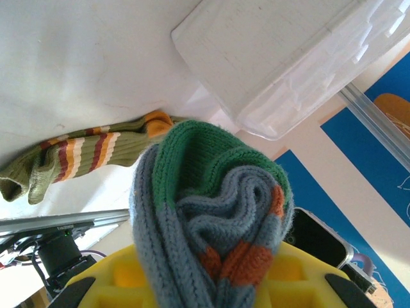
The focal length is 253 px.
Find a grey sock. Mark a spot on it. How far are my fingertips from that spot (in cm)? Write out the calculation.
Where the fingertips would meet: pixel (209, 247), depth ≈ 9.4 cm
Grey sock: pixel (212, 224), depth ≈ 6.4 cm
Forward = object depth − fingertip depth = 6.4 − 9.4 = -3.0 cm
Right of the fingertips ≈ 0.0 cm
Down from the fingertips ≈ -1.7 cm
Straight-line distance = √(forward² + right² + down²) = √((-3.0)² + 0.0² + (-1.7)²) = 3.4 cm
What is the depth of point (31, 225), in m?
0.391
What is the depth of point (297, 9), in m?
0.188
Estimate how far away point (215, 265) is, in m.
0.062
